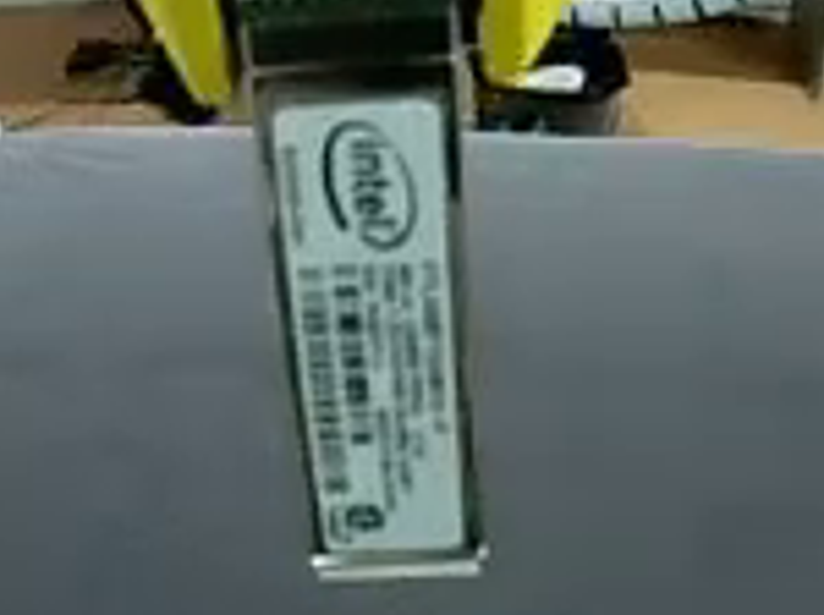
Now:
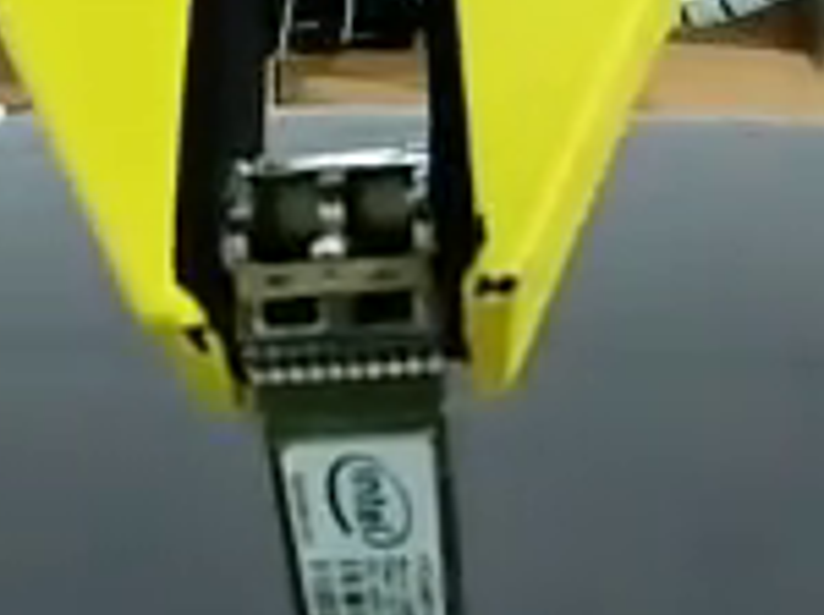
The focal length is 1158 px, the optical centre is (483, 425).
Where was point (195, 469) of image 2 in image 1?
[186, 480]
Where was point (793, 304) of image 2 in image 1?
[786, 325]
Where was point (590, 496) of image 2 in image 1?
[581, 512]
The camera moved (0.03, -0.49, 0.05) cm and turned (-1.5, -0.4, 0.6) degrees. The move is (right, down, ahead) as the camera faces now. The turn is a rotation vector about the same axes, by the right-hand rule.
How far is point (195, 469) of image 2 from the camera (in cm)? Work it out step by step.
Same point in image 1: (186, 480)
Lens distortion: small
With the camera's turn undone = (186, 480) rotated by (1.5, 0.4, -0.6) degrees = (195, 453)
Shift in y = 453 - 469 = -16 px
Pixels from centre = 453 - 425 = 28 px
Depth = (focal length · move down - pixels from centre · move ahead) / shift = (1158 · (-0.49) - 28 · 0.05) / (-16) = (-567.42 - 1.4) / (-16) = -568.82 / (-16) = 35.6 cm
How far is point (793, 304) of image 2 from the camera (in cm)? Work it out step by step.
Same point in image 1: (786, 325)
Lens distortion: too large to triangulate
Depth by eye ≈ 43.6 cm
